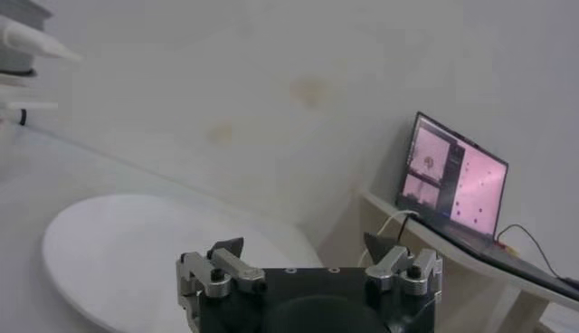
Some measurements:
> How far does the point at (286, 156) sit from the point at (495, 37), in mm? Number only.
671
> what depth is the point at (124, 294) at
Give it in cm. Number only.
28.4
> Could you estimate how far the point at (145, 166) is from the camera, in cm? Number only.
65.9
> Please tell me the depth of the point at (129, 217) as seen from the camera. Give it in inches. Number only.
16.3
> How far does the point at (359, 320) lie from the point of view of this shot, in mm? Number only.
122
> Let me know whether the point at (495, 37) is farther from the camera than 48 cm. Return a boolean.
True
